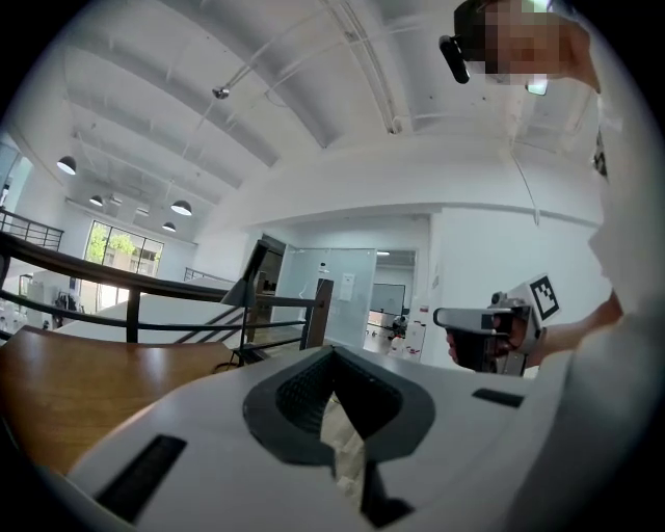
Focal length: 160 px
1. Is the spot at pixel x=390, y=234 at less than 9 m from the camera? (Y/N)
Y
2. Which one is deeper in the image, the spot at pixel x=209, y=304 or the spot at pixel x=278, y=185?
The spot at pixel x=278, y=185
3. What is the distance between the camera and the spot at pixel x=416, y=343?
2.23 m
